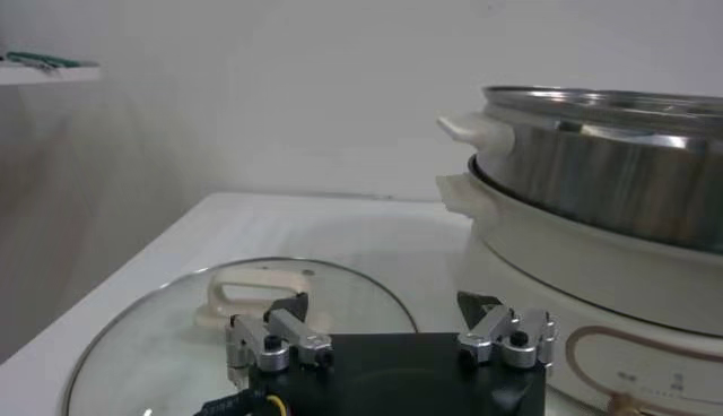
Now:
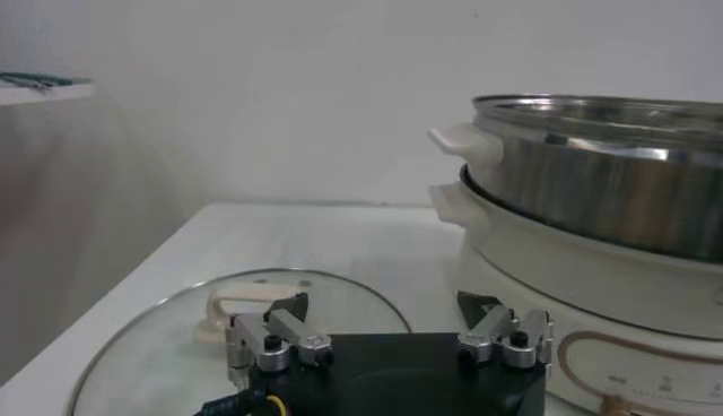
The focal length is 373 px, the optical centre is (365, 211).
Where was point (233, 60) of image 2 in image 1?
[240, 47]
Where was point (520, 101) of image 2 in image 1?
[531, 93]
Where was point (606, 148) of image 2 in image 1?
[621, 136]
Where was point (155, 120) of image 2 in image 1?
[161, 106]
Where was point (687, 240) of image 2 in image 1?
[705, 232]
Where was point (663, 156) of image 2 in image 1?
[681, 144]
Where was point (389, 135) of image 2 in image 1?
[396, 127]
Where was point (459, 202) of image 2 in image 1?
[467, 193]
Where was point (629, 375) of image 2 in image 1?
[638, 372]
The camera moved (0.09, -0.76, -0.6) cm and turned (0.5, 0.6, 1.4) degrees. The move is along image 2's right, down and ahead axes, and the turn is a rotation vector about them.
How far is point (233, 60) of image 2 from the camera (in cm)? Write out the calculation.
Match in image 1: (240, 47)
Lens distortion: small
Corrected for the turn = (240, 47) rotated by (-0.5, -0.6, -1.4) degrees = (232, 53)
Shift in y = 53 - 60 = -7 px, too small to triangulate
Estimated depth ≈ 59.7 cm
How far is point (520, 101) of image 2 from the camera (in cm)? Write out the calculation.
Match in image 1: (531, 93)
Lens distortion: small
Corrected for the turn = (531, 93) rotated by (-0.5, -0.6, -1.4) degrees = (523, 93)
Shift in y = 93 - 101 = -8 px, too small to triangulate
Estimated depth ≈ 41.1 cm
